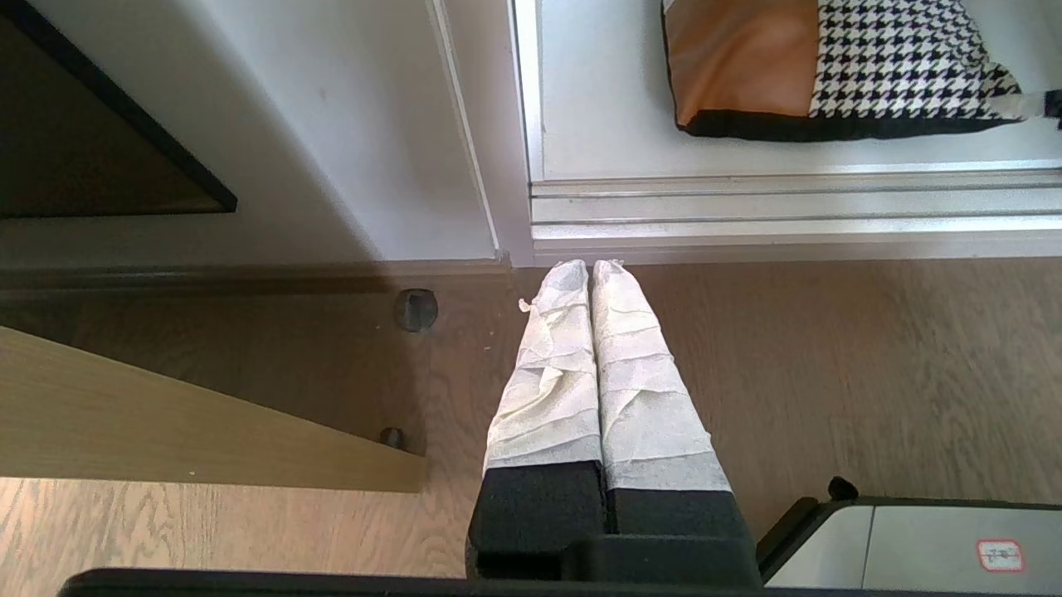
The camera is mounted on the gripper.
From where the picture was taken, the tan board located at (166, 424) is about 23.6 centimetres away.
The round floor stop located at (415, 308) has a width of 6.2 centimetres.
The real-world distance between the round floor stop located at (415, 308) and the tan board located at (166, 424) is approximately 53.7 centimetres.
From the lens, the round floor stop located at (415, 308) is about 77.0 centimetres away.
